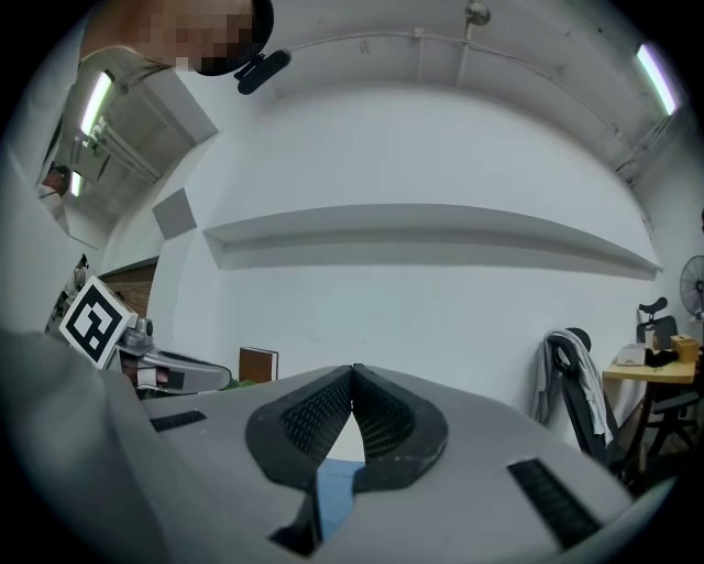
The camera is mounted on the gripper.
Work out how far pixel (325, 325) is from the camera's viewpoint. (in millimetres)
580 millimetres
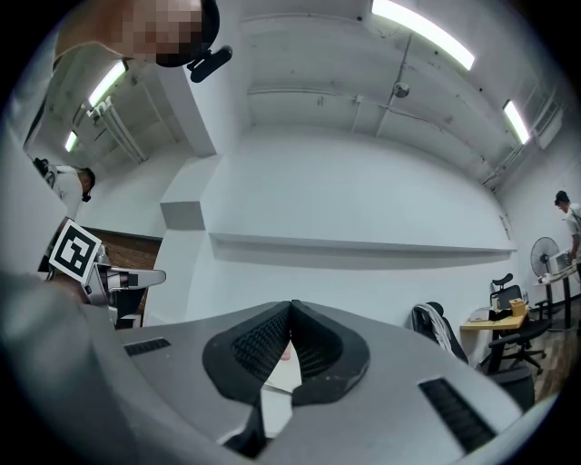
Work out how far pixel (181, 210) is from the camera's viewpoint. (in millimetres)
794 millimetres
